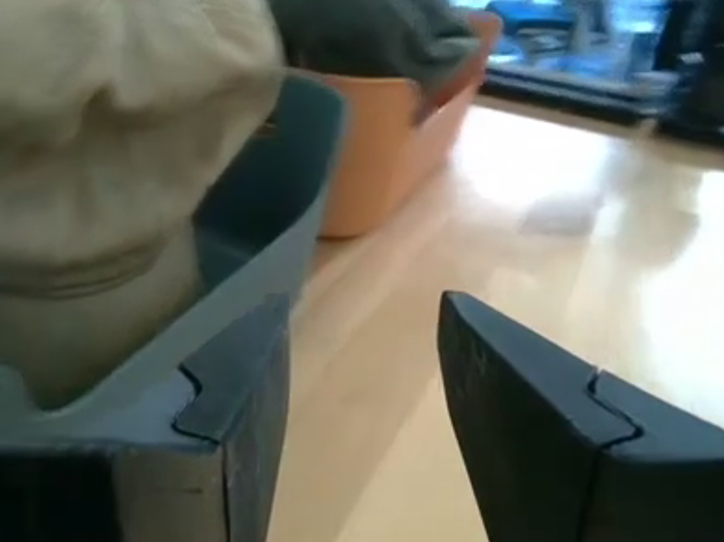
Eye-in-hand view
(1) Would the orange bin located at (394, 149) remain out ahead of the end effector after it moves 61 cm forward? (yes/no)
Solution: no
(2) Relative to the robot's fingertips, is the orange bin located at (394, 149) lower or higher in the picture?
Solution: higher
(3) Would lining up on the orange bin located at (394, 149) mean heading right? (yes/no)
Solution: yes
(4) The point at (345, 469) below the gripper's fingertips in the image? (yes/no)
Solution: yes
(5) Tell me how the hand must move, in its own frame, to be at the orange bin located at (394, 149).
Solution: 5.3 cm right; 3.6 cm down; 28.2 cm forward
